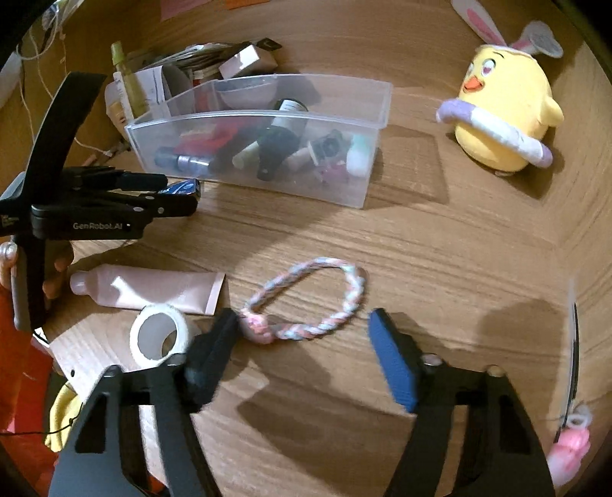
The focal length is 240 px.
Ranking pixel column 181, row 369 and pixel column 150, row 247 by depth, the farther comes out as pixel column 150, row 247.
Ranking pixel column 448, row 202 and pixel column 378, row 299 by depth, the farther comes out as pixel column 448, row 202.
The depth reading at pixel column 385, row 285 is 136 mm.
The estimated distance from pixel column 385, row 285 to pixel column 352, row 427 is 83 mm.
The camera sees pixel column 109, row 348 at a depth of 112 mm.
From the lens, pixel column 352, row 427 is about 88 mm away.
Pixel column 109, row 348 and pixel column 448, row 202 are 296 mm apart.
